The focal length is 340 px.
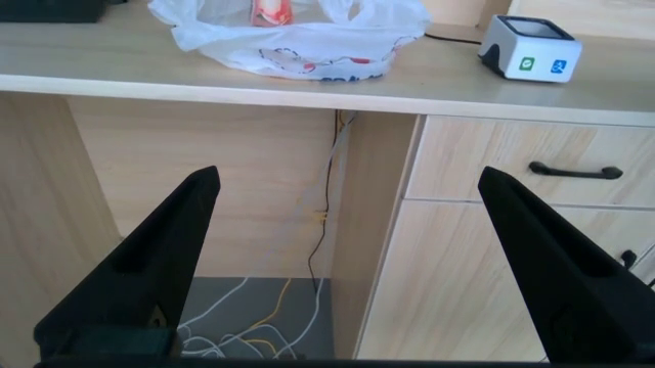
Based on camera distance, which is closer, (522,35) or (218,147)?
(522,35)

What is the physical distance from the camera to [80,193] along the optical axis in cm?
92.3

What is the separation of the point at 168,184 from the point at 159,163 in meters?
0.080

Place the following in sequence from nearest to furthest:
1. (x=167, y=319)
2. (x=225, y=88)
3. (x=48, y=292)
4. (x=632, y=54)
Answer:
(x=167, y=319) < (x=225, y=88) < (x=632, y=54) < (x=48, y=292)

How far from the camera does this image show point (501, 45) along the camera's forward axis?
480mm

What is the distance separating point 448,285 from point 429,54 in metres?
0.410

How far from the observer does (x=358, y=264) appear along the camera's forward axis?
2.446 ft

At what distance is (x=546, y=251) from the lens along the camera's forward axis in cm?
9.1

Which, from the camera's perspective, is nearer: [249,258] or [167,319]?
[167,319]

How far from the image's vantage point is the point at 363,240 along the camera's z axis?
2.315 feet

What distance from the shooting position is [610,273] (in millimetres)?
82

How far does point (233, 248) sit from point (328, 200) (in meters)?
0.412

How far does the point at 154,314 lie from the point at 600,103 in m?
0.544

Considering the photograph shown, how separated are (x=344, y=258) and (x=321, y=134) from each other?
0.351m

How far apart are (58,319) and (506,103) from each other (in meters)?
0.447

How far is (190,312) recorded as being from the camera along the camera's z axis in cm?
117.6

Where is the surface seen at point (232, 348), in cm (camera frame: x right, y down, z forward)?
(-31.9, 51.6, 110.9)

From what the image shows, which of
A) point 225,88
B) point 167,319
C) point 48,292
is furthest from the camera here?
point 48,292

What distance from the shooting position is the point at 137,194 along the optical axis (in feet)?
3.434

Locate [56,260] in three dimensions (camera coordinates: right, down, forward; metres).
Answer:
(-0.710, 0.174, 0.863)

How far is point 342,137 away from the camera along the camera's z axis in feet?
2.980

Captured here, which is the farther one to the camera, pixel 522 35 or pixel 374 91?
pixel 522 35

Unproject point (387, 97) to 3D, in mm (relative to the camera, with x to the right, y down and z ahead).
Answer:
(67, -109, 382)
